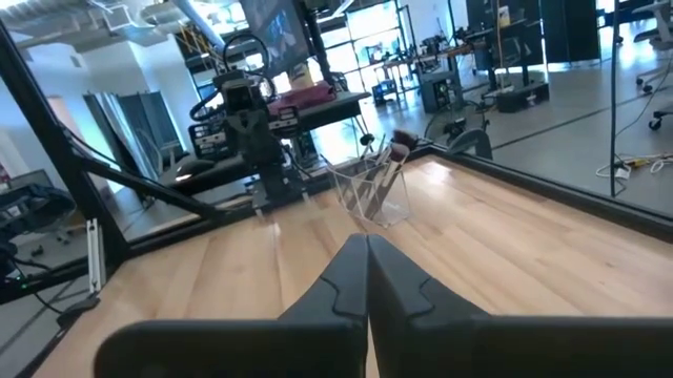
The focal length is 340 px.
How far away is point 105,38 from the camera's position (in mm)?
4367

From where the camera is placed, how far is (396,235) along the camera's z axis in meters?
0.500

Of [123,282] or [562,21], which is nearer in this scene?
[123,282]

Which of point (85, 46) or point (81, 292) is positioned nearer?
point (81, 292)

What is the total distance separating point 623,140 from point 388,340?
3.186 m

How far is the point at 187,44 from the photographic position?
4653 millimetres

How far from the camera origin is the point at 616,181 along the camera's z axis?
1.964m

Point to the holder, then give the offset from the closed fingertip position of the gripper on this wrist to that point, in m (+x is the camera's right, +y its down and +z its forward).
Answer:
[370, 194], offset (0.051, -0.012, 0.455)

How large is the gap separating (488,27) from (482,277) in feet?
15.240

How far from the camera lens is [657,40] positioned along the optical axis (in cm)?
316.8

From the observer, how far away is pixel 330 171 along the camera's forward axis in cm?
65.1

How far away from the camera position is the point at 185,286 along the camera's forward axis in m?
0.543

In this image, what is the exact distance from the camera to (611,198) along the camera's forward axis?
0.405 m

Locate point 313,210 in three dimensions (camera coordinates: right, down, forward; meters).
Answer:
(-0.038, 0.039, 0.679)

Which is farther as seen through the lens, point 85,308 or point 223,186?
point 223,186

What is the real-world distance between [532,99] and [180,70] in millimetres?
4558

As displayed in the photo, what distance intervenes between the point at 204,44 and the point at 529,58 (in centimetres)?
436.8

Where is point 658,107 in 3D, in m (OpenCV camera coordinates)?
(2.654, -0.679, 2.752)
